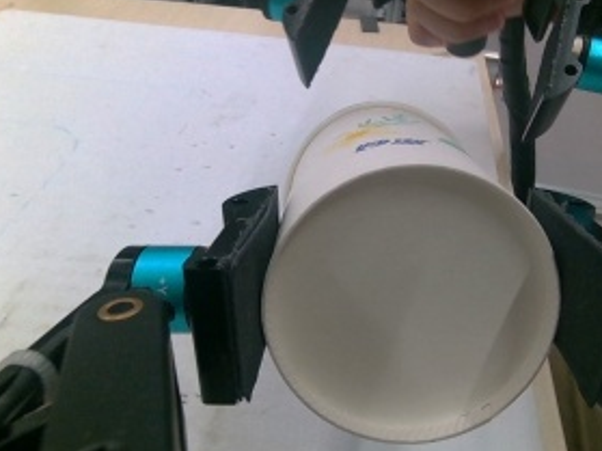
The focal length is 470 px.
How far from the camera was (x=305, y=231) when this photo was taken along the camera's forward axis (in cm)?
7.4

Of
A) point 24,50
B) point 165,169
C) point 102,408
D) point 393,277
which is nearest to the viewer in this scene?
point 102,408

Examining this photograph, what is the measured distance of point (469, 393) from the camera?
0.270 ft

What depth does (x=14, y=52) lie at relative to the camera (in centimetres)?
46.0

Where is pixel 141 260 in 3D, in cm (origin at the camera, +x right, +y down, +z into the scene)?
(-2.5, 0.6, 8.0)

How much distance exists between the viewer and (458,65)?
44.6 centimetres

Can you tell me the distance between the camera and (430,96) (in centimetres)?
40.5

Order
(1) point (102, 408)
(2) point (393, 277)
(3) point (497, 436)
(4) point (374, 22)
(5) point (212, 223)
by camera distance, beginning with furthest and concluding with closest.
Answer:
(4) point (374, 22) > (5) point (212, 223) > (3) point (497, 436) > (2) point (393, 277) > (1) point (102, 408)

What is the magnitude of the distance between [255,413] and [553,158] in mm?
1417

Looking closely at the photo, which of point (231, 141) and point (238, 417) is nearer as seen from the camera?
point (238, 417)

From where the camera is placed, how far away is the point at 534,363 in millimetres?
77

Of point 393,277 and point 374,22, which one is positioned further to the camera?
point 374,22

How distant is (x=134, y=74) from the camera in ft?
1.414

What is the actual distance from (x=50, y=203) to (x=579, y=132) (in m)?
1.588

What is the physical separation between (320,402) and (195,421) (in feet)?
0.476

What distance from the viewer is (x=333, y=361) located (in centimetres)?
8.2

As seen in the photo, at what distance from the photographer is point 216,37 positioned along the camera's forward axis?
48.9cm

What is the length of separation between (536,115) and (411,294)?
0.089 m

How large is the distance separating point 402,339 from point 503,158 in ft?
1.000

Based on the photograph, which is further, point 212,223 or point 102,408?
point 212,223

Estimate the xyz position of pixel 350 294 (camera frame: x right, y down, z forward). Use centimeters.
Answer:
(0.8, 1.1, 7.7)

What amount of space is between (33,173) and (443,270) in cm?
33.1

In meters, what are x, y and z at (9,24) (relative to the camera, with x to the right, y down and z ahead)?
(-0.289, -0.201, 0.504)
